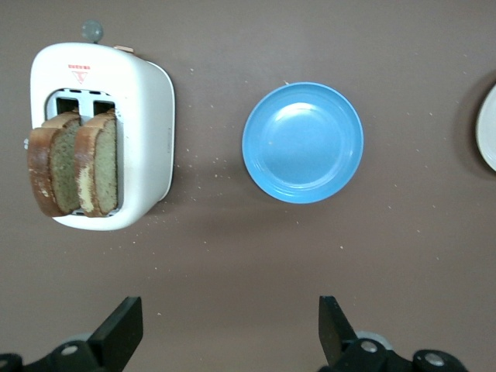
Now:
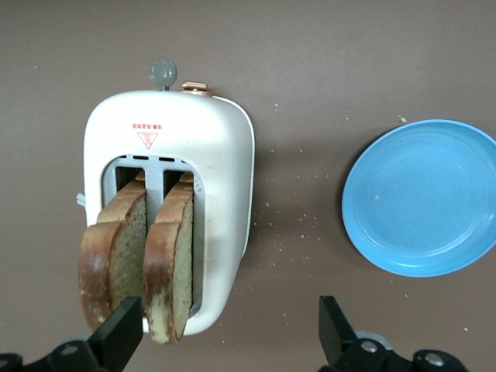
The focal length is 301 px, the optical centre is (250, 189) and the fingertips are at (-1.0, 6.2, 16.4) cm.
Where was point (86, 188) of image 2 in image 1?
[32, 112]
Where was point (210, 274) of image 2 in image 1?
[129, 178]
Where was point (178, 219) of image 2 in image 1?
[100, 127]
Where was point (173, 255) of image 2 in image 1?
[94, 144]
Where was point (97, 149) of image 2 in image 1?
[41, 82]
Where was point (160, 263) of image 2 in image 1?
[85, 148]
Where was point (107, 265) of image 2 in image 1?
[48, 152]
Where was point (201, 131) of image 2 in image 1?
[119, 72]
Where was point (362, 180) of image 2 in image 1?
[258, 129]
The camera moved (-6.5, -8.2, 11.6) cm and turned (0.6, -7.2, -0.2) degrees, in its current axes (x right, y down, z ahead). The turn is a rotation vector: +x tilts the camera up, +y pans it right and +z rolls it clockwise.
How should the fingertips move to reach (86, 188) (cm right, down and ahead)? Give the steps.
Same point in image 1: (32, 112)
Lens distortion: small
With the camera's turn undone = (32, 112) rotated by (-0.6, 7.2, 0.2) degrees = (86, 120)
Disparity in y = 120 - 188 = -68 px
Pixels from centre = 120 - 189 = -69 px
Depth = (focal length * move down - pixels from centre * move ahead) / disparity = (301 * (-8.2) - (-69) * 11.6) / (-68) = (-2468.2 - (-800.4)) / (-68) = -1667.8 / (-68) = 24.5 cm
Right of the camera = (x - centre x) * depth / focal length = (86 - 250) * 24.5 / 301 = -13.3 cm
Down from the camera = (y - centre y) * depth / focal length = (188 - 189) * 24.5 / 301 = -0.1 cm
From the fingertips = (right, down, depth) - fingertips = (-13.3, -0.1, 24.5) - (-1.0, 6.2, 16.4) = (-12.3, -6.3, 8.1) cm
Would closing now pinch that exact spot? no
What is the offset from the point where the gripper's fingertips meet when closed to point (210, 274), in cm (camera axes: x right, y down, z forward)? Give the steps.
Same point in image 1: (129, 178)
Lens distortion: small
With the camera's turn undone = (129, 178) rotated by (-0.6, 7.2, 0.2) degrees = (171, 181)
Disparity in y = 181 - 274 = -93 px
Pixels from centre = 181 - 189 = -8 px
Depth = (focal length * move down - pixels from centre * move ahead) / disparity = (301 * (-8.2) - (-8) * 11.6) / (-93) = (-2468.2 - (-92.8)) / (-93) = -2375.4 / (-93) = 25.5 cm
Right of the camera = (x - centre x) * depth / focal length = (210 - 250) * 25.5 / 301 = -3.4 cm
Down from the camera = (y - centre y) * depth / focal length = (274 - 189) * 25.5 / 301 = 7.2 cm
From the fingertips = (right, down, depth) - fingertips = (-3.4, 7.2, 25.5) - (-1.0, 6.2, 16.4) = (-2.4, 1.0, 9.1) cm
Would closing now pinch that exact spot? no
